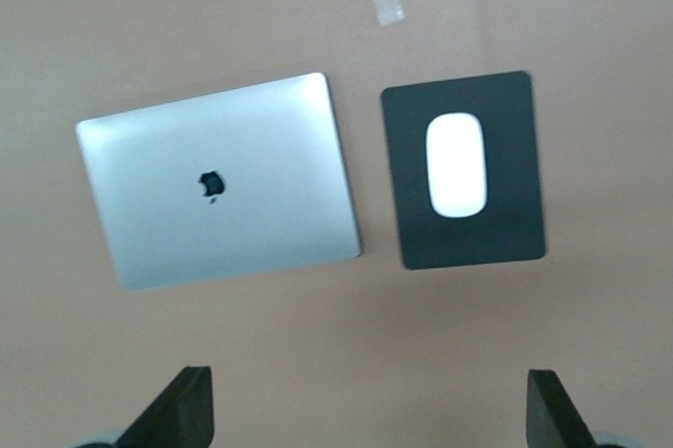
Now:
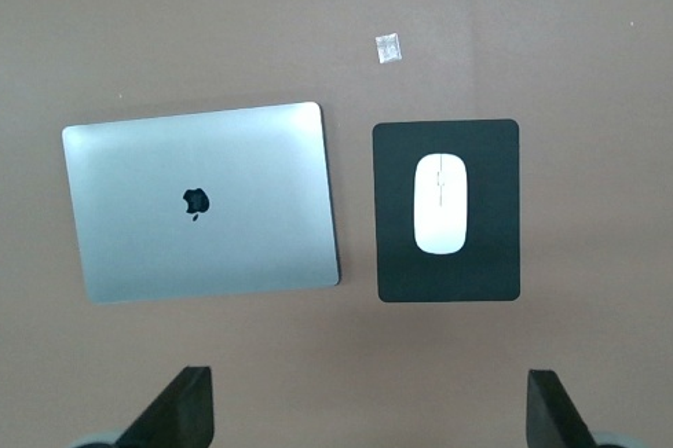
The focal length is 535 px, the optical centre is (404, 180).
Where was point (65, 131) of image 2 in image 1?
[79, 126]
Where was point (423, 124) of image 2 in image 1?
[431, 85]
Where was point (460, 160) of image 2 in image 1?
[473, 118]
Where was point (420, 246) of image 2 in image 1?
[439, 211]
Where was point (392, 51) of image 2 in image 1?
[394, 11]
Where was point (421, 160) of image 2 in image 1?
[433, 121]
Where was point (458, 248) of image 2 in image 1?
[479, 209]
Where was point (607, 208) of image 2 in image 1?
[633, 155]
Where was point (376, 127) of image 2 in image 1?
[384, 92]
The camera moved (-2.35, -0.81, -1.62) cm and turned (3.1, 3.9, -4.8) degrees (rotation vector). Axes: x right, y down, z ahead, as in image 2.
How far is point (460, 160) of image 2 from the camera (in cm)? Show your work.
Same point in image 1: (473, 118)
Lens distortion: small
Corrected for the turn = (473, 118) rotated by (-3.1, -3.9, 4.8) degrees = (440, 152)
Parallax in x = 440 - 460 = -20 px
Pixels from centre = 440 - 404 = 36 px
Depth = (focal length * move right - pixels from centre * move ahead) / parallax = (535 * (-2.35) - 36 * (-1.62)) / (-20) = (-1257.25 - (-58.32)) / (-20) = -1198.93 / (-20) = 59.9 cm
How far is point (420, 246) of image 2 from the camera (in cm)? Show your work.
Same point in image 1: (439, 211)
Lens distortion: small
Corrected for the turn = (439, 211) rotated by (-3.1, -3.9, 4.8) degrees = (399, 241)
Parallax in x = 399 - 420 = -21 px
Pixels from centre = 399 - 404 = -5 px
Depth = (focal length * move right - pixels from centre * move ahead) / parallax = (535 * (-2.35) - (-5) * (-1.62)) / (-21) = (-1257.25 - 8.1) / (-21) = -1265.35 / (-21) = 60.3 cm
